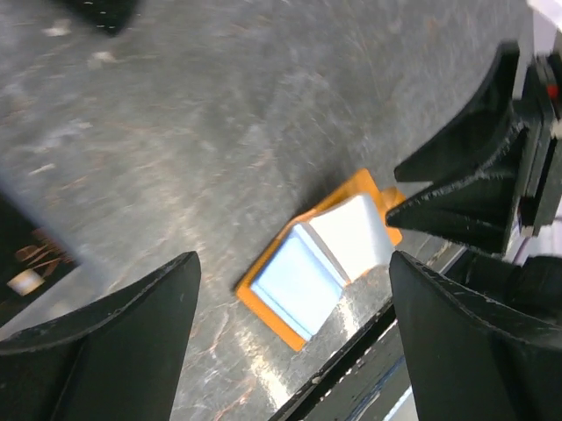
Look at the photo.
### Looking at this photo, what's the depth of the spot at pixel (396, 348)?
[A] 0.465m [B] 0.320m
A

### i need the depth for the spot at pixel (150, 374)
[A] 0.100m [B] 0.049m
A

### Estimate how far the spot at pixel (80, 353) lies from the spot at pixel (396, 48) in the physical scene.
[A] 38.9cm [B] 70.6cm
A

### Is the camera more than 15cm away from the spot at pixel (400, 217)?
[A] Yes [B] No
A

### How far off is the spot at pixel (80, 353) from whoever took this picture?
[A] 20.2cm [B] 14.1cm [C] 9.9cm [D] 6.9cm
D

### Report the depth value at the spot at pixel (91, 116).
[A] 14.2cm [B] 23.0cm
B

